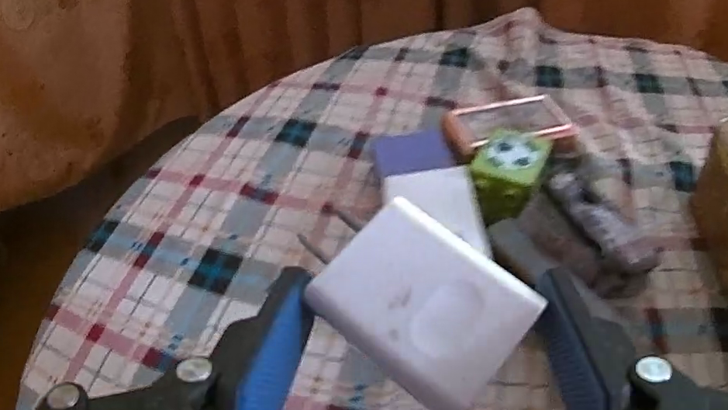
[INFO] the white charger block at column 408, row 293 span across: 0.04 m.
